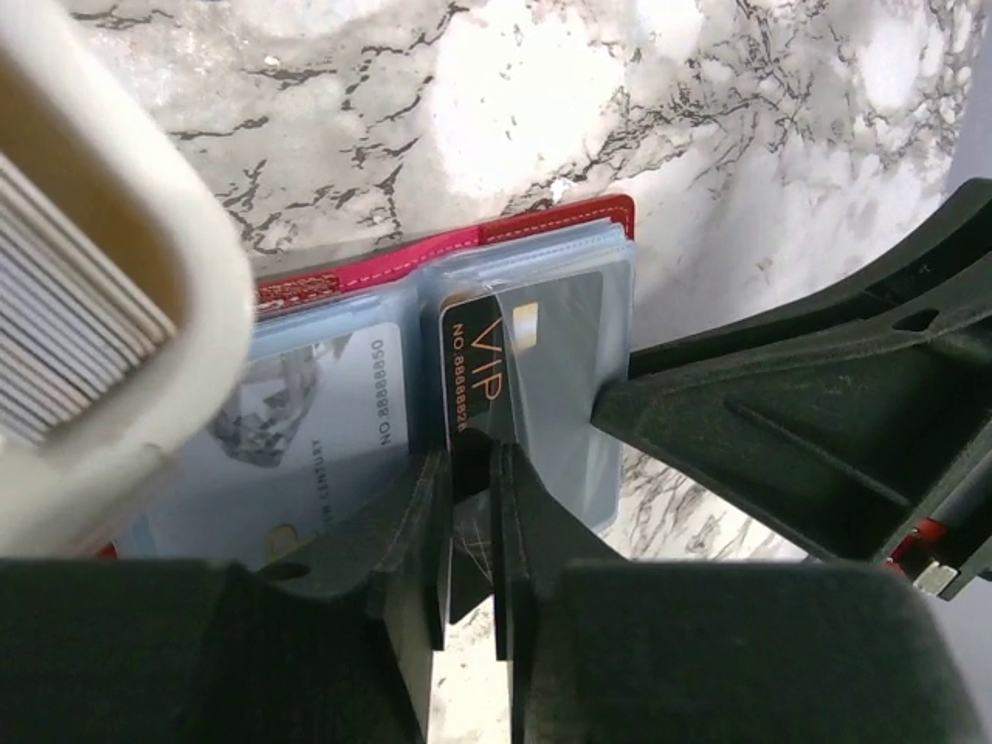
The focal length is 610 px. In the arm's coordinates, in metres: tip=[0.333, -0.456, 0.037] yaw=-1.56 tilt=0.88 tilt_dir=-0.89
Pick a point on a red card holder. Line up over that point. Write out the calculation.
Red card holder: at (287, 293)
Where the gripper would land: (473, 456)
Error right in the picture ≈ -0.037 m
Error up in the picture ≈ 0.044 m
Picture right, in the arm's axes = (cos(yaw), sin(yaw)) = (cos(-1.56), sin(-1.56)) = (0.011, -1.000)
Picture up, in the arm's axes = (-sin(yaw), cos(yaw)) = (1.000, 0.011)
Move = error right · picture right + error up · picture up = -0.037 · (0.011, -1.000) + 0.044 · (1.000, 0.011) = (0.044, 0.037) m
Goal = tip + move = (0.333, -0.456) + (0.044, 0.037) = (0.377, -0.419) m
Distance to move = √(0.044² + 0.037²) = 0.057 m
Lined up to begin with (within 0.02 m)? 0.057 ≥ 0.02, so no
